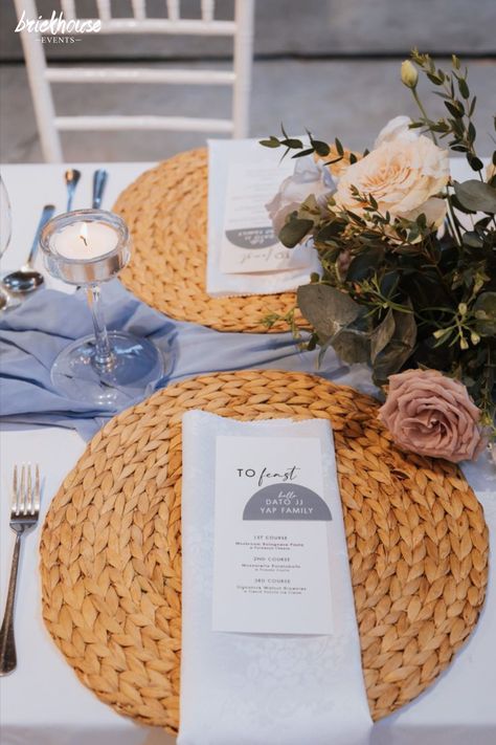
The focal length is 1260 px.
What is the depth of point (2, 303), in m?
1.369
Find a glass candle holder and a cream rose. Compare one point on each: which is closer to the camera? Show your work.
Glass candle holder: pixel (103, 350), depth ≈ 128.6 cm
Cream rose: pixel (399, 178), depth ≈ 111.3 cm
Compare the depths: 111.3 < 128.6
Closer to the camera: cream rose
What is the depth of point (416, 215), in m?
1.115
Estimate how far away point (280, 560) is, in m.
1.073
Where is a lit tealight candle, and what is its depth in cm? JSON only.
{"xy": [85, 241], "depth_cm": 122.3}
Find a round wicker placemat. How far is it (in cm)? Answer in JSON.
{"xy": [144, 546], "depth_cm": 109.7}
